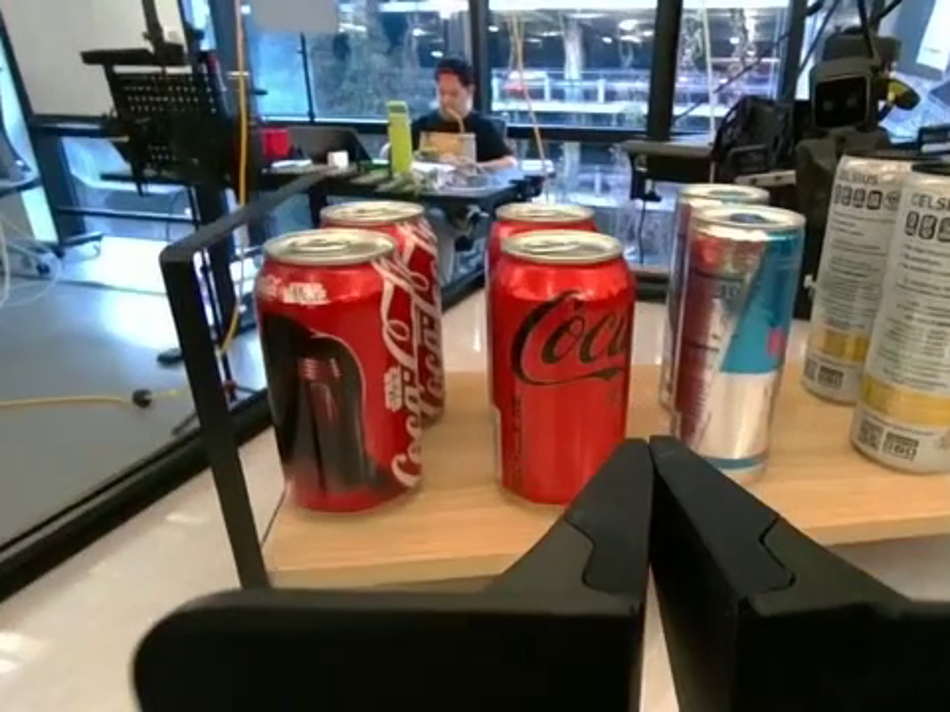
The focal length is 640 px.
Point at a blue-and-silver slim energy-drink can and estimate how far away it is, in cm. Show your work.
Location: (747, 238)
Edge pixels: (679, 332), (785, 347)
Size in the image = sqrt((785 - 679)^2 + (347 - 332)^2) = 107 px
True size ≈ 5.0 cm
Distance from the camera = focal length * true size / size in the image = 640 * 5.0 / 107 = 29.9 cm
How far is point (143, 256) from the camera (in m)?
3.63
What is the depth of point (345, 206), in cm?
34.9
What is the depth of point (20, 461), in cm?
191.8
